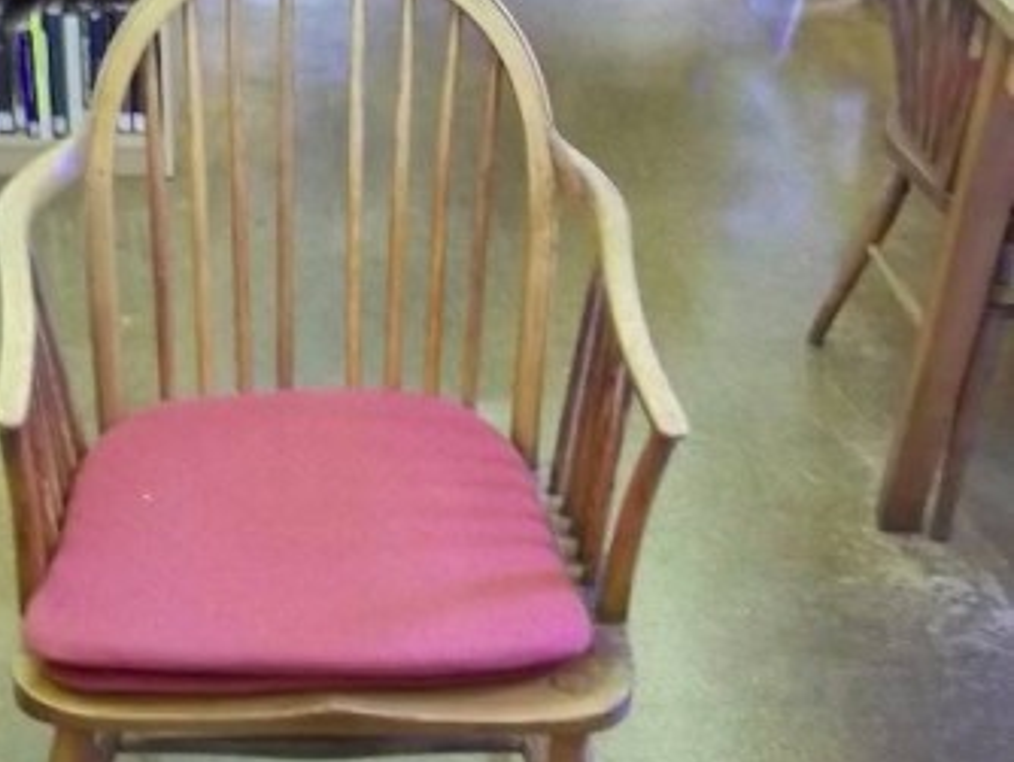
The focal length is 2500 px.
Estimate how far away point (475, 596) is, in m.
1.84
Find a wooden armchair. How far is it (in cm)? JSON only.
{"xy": [332, 408], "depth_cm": 202.7}
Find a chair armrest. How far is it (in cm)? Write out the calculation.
Position in the image: (605, 402)
Edges: (587, 159), (617, 620)
Apparent size = √((617 − 587)² + (620 − 159)²) = 462 px
Actual size ≈ 35.1 cm
Distance = focal length × actual size / apparent size = 2500 × 35.1 / 462 = 189.9 cm
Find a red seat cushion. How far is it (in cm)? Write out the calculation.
Position in the image: (305, 551)
Edges: (56, 557), (554, 544)
Apparent size = √((554 − 56)² + (557 − 544)²) = 498 px
Actual size ≈ 37.4 cm
Distance = focal length × actual size / apparent size = 2500 × 37.4 / 498 = 187.8 cm
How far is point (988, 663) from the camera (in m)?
2.41
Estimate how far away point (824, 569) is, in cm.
253.2
